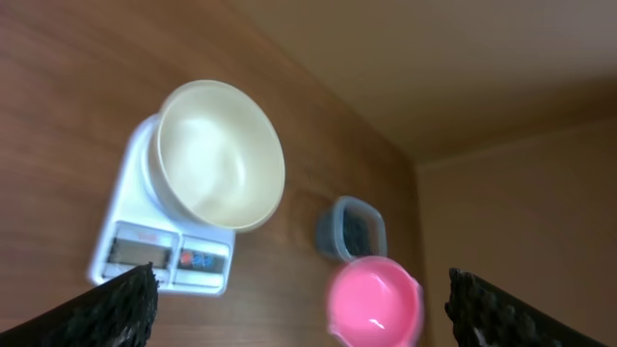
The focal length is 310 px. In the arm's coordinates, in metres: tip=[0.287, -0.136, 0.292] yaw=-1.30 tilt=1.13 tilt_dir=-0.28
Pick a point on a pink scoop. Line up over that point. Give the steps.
Pink scoop: at (380, 323)
Where the gripper would land: (58, 300)
Offset right in the image ≈ 0.177 m
Offset up in the image ≈ -0.015 m
Image right, in the arm's axes = (cos(yaw), sin(yaw)) = (cos(-1.30), sin(-1.30)) = (0.267, -0.964)
Image up, in the arm's axes = (-sin(yaw), cos(yaw)) = (0.964, 0.267)
Move = offset right × image right + offset up × image up = 0.177 × (0.267, -0.964) + (-0.015) × (0.964, 0.267) = (0.033, -0.175) m
Goal = tip + move = (0.287, -0.136) + (0.033, -0.175) = (0.320, -0.311) m
Distance to move = √(0.033² + (-0.175)²) = 0.178 m
Lined up already (within 0.02 m)? 0.178 ≥ 0.02, so no
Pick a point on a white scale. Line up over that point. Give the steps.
White scale: at (187, 247)
Where the gripper would land: (58, 300)
Offset right in the image ≈ 0.104 m
Offset up in the image ≈ 0.062 m
Image right, in the arm's axes = (cos(yaw), sin(yaw)) = (cos(-1.30), sin(-1.30)) = (0.267, -0.964)
Image up, in the arm's axes = (-sin(yaw), cos(yaw)) = (0.964, 0.267)
Move = offset right × image right + offset up × image up = 0.104 × (0.267, -0.964) + 0.062 × (0.964, 0.267) = (0.088, -0.084) m
Goal = tip + move = (0.287, -0.136) + (0.088, -0.084) = (0.375, -0.220) m
Distance to move = √(0.088² + (-0.084)²) = 0.122 m
Lined up already (within 0.02 m)? 0.122 ≥ 0.02, so no
